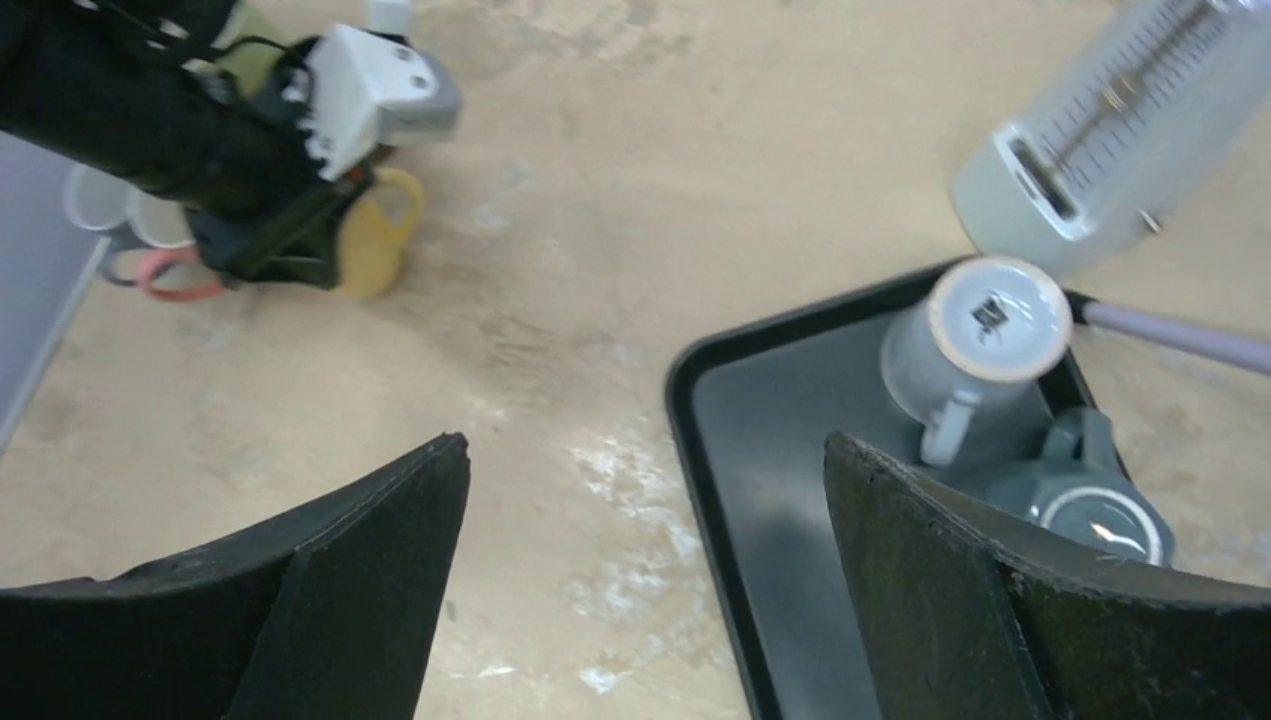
Which way would you flick the yellow mug near (372, 239), left or right from the camera's view, to shrink its gap to the glossy white mug near (977, 341)?
Answer:
right
Suppose the yellow mug near (372, 239) gets nudged to the left in the picture; would it end up more centred?
Answer:
no
Which of the image's two halves, left or right, should you print if you want the glossy white mug near (977, 341) out of the print?
Answer:
left
